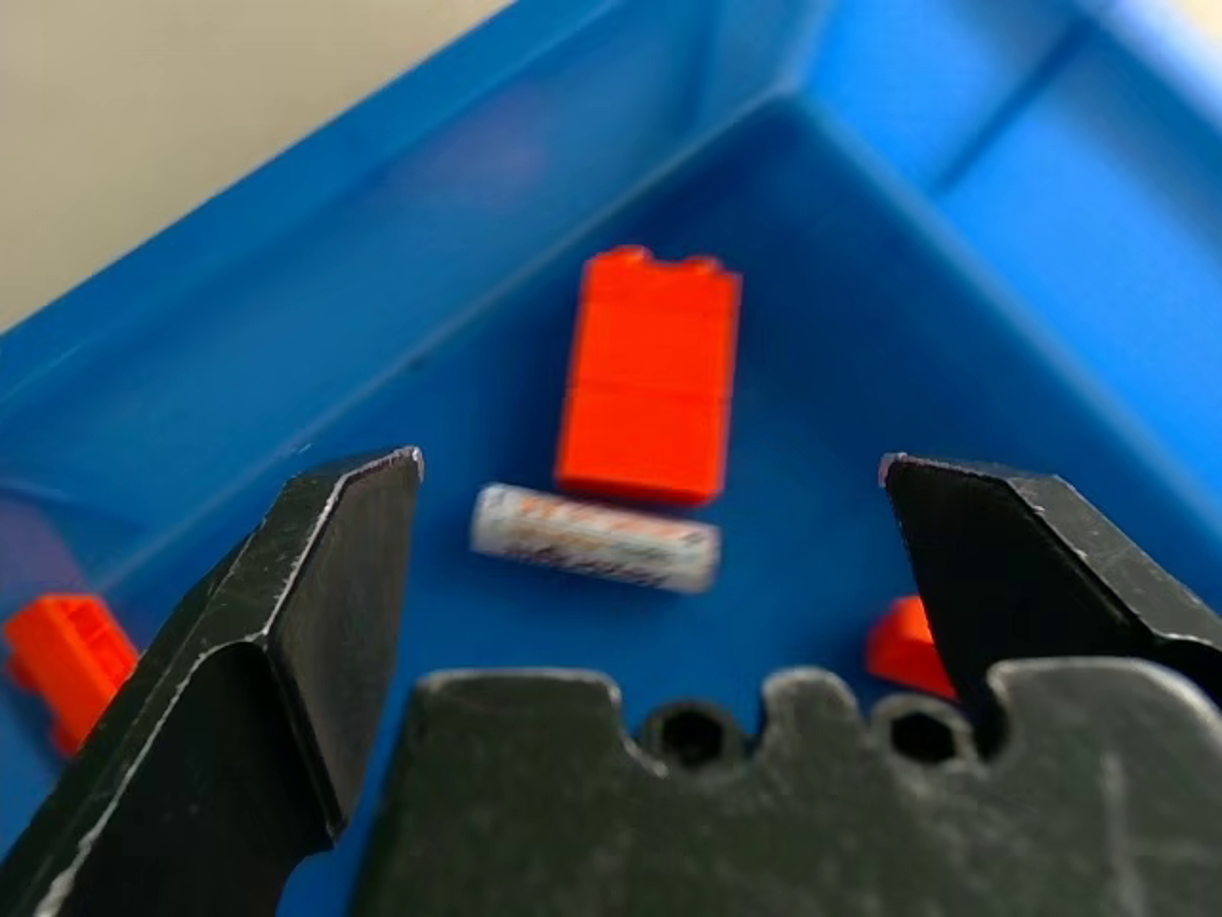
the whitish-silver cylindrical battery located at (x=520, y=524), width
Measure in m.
0.015 m
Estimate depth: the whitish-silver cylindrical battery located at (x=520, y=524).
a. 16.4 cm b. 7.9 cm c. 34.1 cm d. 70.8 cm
a
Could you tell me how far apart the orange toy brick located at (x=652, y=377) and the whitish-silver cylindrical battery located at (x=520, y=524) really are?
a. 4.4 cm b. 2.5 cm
a
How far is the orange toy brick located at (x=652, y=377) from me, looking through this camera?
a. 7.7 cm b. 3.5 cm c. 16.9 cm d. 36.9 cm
c
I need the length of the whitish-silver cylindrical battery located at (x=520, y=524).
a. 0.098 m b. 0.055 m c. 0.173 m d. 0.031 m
b
